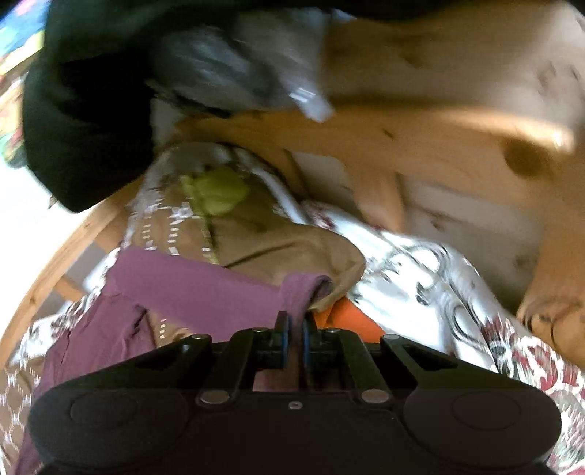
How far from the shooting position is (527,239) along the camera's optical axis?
157mm

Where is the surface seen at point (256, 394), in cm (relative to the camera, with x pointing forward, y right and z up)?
(5.6, -0.9, -3.3)

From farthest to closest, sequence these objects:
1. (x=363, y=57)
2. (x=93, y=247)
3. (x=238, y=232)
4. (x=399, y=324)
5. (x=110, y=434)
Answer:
(x=93, y=247), (x=238, y=232), (x=399, y=324), (x=363, y=57), (x=110, y=434)

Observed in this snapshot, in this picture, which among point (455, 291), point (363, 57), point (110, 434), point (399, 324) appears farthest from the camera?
point (399, 324)

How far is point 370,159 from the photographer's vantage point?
0.200 m

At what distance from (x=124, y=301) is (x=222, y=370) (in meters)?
0.428

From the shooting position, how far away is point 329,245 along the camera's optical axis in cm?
25.9

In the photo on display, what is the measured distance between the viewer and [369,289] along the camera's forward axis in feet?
0.742

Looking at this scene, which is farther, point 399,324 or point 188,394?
point 399,324

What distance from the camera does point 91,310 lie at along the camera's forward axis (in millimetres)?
429

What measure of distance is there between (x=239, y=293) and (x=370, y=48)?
245mm

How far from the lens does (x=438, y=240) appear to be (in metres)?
0.241

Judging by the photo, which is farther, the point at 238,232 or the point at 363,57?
the point at 238,232

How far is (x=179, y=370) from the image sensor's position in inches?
2.51

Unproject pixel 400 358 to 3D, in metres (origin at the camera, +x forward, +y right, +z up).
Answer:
(0.072, 0.031, -0.032)

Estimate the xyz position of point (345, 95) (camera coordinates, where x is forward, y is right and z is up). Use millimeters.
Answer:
(192, 40, 126)

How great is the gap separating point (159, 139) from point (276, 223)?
1.544 ft

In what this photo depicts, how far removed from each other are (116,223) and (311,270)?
0.534 metres

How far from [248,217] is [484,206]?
0.894ft

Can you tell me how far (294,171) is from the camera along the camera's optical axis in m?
0.365

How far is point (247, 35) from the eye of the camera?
3.97 inches

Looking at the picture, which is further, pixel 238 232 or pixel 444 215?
pixel 238 232

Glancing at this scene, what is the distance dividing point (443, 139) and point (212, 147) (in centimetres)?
39.8
